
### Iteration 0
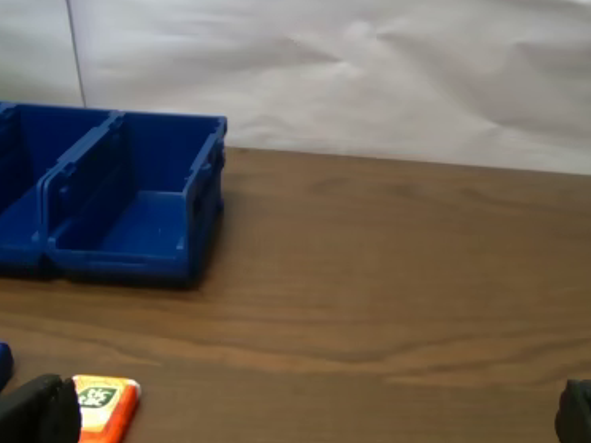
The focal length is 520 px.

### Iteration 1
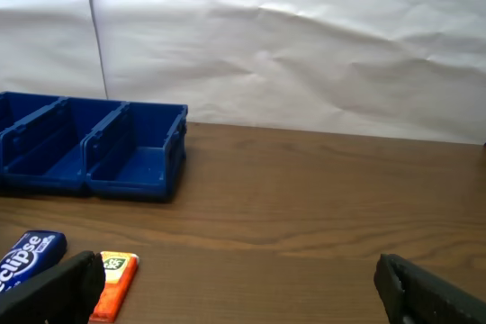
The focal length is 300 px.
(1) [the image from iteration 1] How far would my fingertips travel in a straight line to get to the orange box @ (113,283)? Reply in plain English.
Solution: Roughly 20.8 cm.
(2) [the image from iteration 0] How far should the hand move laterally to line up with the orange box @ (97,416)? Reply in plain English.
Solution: Looks like 11.8 cm to the left.
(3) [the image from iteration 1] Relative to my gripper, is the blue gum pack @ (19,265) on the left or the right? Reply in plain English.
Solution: For the blue gum pack @ (19,265), it's left.
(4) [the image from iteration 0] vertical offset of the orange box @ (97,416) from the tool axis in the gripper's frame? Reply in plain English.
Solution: Should be 13.9 cm down.
